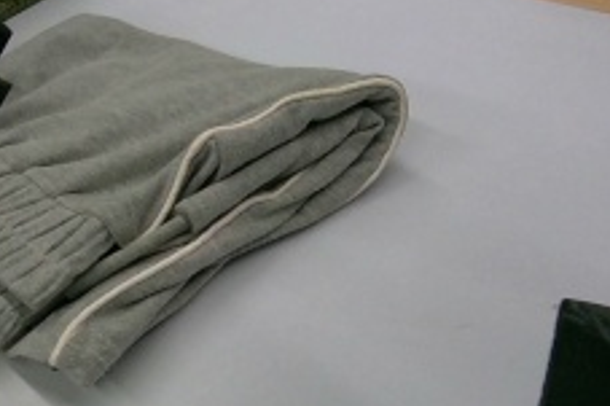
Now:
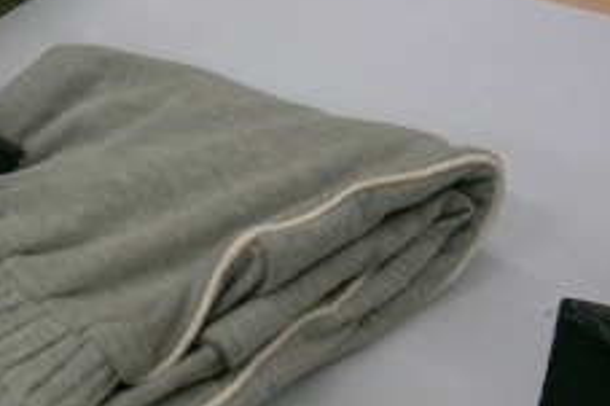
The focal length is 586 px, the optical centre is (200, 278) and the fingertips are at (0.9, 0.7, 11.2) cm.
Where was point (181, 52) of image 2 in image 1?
[175, 32]
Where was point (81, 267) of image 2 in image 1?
[85, 171]
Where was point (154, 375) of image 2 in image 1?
[140, 239]
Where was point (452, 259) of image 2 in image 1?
[370, 165]
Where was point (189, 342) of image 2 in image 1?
[165, 214]
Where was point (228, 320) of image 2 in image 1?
[194, 196]
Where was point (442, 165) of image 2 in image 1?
[352, 84]
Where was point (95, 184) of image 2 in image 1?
[97, 116]
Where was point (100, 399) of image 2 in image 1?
[100, 255]
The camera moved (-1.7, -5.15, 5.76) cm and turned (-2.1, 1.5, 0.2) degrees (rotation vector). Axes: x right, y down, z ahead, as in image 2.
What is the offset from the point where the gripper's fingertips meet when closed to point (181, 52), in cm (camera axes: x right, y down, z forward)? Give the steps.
Same point in image 1: (175, 32)
Lens distortion: small
With the camera's turn undone = (175, 32) rotated by (2.1, -1.5, -0.2) degrees = (158, 6)
Shift in y = 6 − 52 = -46 px
Pixels from centre = 6 − 278 = -272 px
Depth = (focal length × move down − pixels from centre × move ahead) ÷ shift = (586 × (-5.15) − (-272) × 5.76) ÷ (-46) = (-3017.9 − (-1566.72)) ÷ (-46) = -1451.18 ÷ (-46) = 31.5 cm
Right of the camera = (x − centre x) × depth ÷ focal length = (181 − 200) × 31.5 ÷ 586 = -1.0 cm
Down from the camera = (y − centre y) × depth ÷ focal length = (52 − 278) × 31.5 ÷ 586 = -12.1 cm
From the fingertips = (right, down, depth) − fingertips = (-1.0, -12.1, 31.5) − (0.9, 0.7, 11.2) = (-1.9, -12.8, 20.3) cm
Between the fingers? no
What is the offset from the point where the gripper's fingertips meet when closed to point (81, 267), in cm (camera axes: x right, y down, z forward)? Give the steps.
Same point in image 1: (85, 171)
Lens distortion: small
With the camera's turn undone = (85, 171) rotated by (2.1, -1.5, -0.2) degrees = (68, 148)
Shift in y = 148 − 267 = -119 px
Pixels from centre = 148 − 278 = -130 px
Depth = (focal length × move down − pixels from centre × move ahead) ÷ shift = (586 × (-5.15) − (-130) × 5.76) ÷ (-119) = (-3017.9 − (-748.8)) ÷ (-119) = -2269.1 ÷ (-119) = 19.1 cm
Right of the camera = (x − centre x) × depth ÷ focal length = (81 − 200) × 19.1 ÷ 586 = -3.9 cm
Down from the camera = (y − centre y) × depth ÷ focal length = (267 − 278) × 19.1 ÷ 586 = -0.4 cm
From the fingertips = (right, down, depth) − fingertips = (-3.9, -0.4, 19.1) − (0.9, 0.7, 11.2) = (-4.8, -1.1, 7.9) cm
Between the fingers? no
